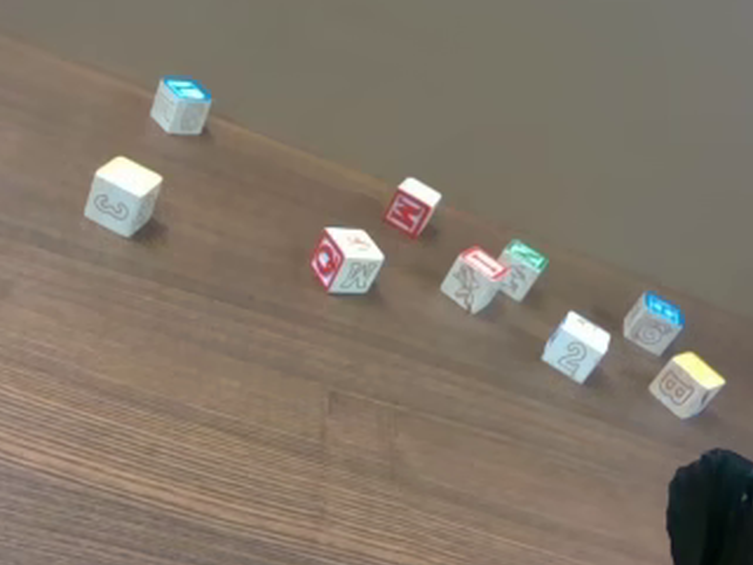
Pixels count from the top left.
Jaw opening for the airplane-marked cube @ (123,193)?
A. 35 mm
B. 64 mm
A. 35 mm
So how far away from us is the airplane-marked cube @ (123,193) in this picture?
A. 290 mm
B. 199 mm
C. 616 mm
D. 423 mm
D. 423 mm
